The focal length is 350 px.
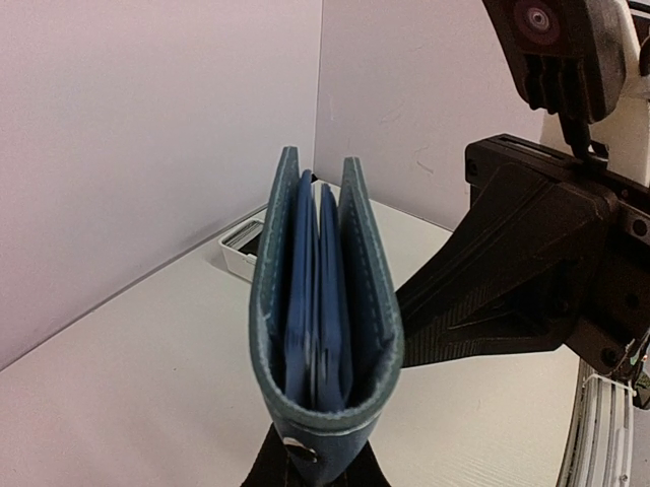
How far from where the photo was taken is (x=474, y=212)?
110 millimetres

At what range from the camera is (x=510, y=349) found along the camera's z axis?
4.38 inches

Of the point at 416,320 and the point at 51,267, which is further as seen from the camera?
the point at 51,267

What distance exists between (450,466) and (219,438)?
27.4 centimetres

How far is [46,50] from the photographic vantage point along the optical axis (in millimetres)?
308

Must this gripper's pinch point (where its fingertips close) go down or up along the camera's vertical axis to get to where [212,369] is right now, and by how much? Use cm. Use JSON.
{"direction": "down", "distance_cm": 12.5}

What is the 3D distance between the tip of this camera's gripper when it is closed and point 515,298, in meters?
0.083

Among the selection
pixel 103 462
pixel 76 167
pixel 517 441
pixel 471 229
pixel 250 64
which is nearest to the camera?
pixel 471 229

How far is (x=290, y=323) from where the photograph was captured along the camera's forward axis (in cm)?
6.1

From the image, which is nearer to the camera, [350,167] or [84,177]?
[350,167]

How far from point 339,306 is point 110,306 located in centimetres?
56.5

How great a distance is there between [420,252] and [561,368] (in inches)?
13.76

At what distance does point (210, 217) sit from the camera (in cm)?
69.0

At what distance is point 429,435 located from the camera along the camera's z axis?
1.188ft

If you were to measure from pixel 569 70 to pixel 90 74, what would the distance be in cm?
52.4

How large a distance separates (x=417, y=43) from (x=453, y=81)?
11.0 cm

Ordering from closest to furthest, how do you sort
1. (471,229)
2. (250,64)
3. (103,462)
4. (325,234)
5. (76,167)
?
(325,234) → (471,229) → (103,462) → (76,167) → (250,64)

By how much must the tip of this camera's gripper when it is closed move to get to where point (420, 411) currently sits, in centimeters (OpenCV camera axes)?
(13.4, 16.9, 29.8)

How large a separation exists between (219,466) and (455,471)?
272mm

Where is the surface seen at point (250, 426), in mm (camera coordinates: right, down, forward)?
(-78, 226, 368)

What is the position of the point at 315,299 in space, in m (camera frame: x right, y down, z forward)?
(0.000, 0.012, 0.066)

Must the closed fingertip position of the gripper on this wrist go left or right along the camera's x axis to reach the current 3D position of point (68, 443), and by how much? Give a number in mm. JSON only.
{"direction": "left", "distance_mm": 309}

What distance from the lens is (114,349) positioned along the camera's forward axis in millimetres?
435

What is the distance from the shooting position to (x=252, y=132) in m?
0.695

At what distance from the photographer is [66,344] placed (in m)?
0.427

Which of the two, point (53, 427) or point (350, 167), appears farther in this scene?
point (53, 427)

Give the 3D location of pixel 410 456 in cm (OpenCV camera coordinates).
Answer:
(11.1, 25.6, 34.1)
